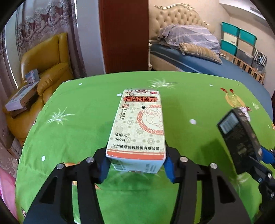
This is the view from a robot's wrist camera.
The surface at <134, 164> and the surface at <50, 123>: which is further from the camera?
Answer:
The surface at <50, 123>.
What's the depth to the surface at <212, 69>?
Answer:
75cm.
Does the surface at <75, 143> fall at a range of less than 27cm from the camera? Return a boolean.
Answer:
True
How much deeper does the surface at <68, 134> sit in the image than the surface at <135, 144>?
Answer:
7cm.
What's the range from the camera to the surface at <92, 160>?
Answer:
7cm.
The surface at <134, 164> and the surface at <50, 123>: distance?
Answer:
21cm.
